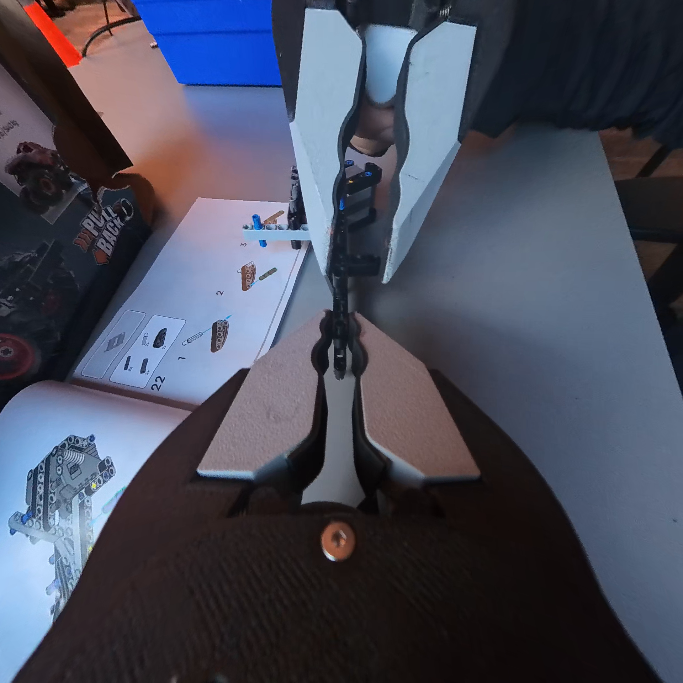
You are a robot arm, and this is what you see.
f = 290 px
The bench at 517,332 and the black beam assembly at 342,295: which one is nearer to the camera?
black beam assembly

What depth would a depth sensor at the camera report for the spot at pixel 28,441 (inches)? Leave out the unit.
5.9

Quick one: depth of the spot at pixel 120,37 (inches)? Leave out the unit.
20.8

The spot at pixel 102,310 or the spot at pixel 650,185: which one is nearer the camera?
spot at pixel 102,310

